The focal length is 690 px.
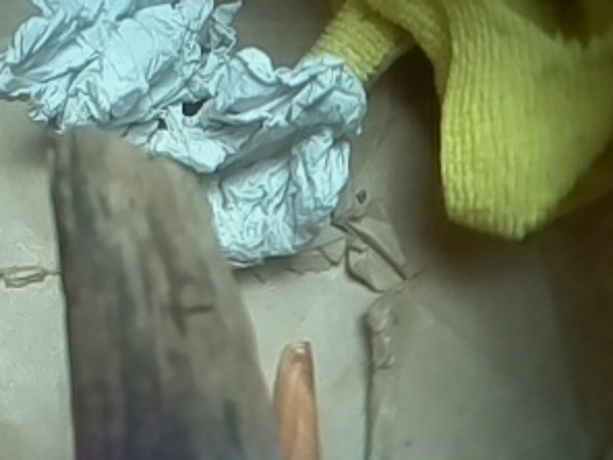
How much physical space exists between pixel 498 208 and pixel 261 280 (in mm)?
58

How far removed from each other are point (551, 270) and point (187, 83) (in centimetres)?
10.8

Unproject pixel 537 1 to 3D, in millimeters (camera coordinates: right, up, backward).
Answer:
(48, 48, -156)

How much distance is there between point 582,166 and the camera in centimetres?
14.8

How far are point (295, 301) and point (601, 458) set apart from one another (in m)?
0.09

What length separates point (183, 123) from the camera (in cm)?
15.2

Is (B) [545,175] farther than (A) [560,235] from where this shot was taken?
No

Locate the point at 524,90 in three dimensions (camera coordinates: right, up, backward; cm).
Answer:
(4.2, 2.7, -14.4)

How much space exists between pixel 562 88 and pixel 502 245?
0.06 meters

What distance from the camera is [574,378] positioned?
18.7 centimetres

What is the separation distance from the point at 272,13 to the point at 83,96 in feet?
0.21

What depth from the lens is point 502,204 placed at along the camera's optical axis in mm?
147

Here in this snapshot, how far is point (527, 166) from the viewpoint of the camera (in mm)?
145

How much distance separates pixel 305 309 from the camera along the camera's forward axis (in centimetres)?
17.4

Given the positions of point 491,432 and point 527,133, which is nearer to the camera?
point 527,133

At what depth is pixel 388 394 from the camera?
173 millimetres

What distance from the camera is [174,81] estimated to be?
0.495 feet

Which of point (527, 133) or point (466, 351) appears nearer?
point (527, 133)

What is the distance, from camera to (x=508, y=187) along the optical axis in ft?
0.48

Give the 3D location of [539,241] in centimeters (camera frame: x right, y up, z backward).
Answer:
(6.1, -0.3, -19.4)

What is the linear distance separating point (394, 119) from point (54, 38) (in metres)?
0.09
